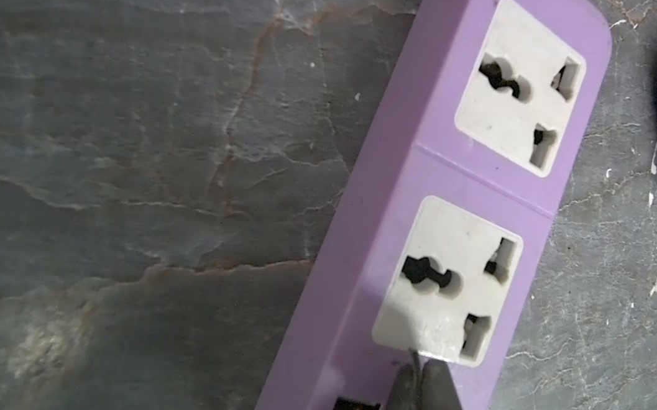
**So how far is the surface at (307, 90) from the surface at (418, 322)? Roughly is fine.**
My estimate is 63 mm.

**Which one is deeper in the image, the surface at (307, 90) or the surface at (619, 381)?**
It would be the surface at (619, 381).

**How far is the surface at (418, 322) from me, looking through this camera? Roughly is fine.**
Roughly 99 mm from the viewpoint.

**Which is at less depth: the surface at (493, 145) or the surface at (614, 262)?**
Going with the surface at (493, 145).

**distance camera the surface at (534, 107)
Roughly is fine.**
Roughly 98 mm from the viewpoint.

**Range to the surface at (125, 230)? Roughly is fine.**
Approximately 111 mm.

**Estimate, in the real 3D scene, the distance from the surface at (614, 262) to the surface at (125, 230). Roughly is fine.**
About 171 mm.

